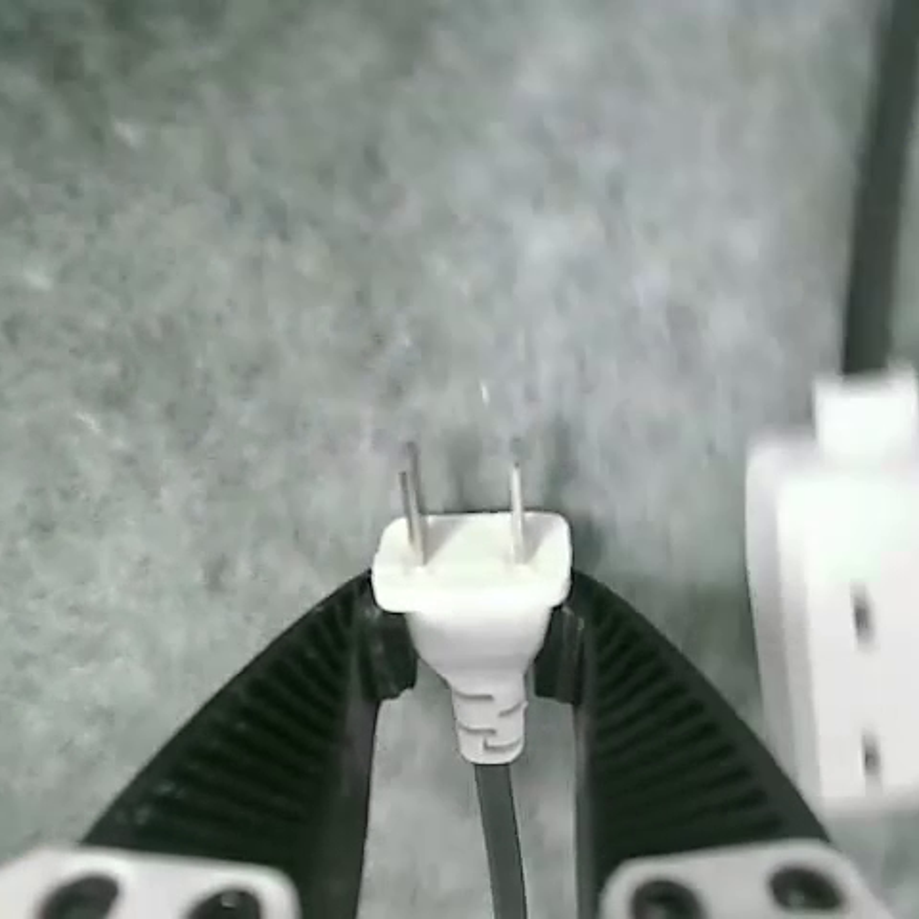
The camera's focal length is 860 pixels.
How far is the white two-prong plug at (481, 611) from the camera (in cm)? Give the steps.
Physical size ≈ 2.3 cm
Edges: (373, 579), (547, 631)
Size in pixels = √((547 - 373)² + (631 - 579)²) = 182 px
Distance from the camera = focal length × physical size / size in pixels = 860 × 2.3 / 182 = 10.9 cm
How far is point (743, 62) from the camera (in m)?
0.093
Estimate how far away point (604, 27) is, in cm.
9.2
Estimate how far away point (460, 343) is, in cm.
10.8
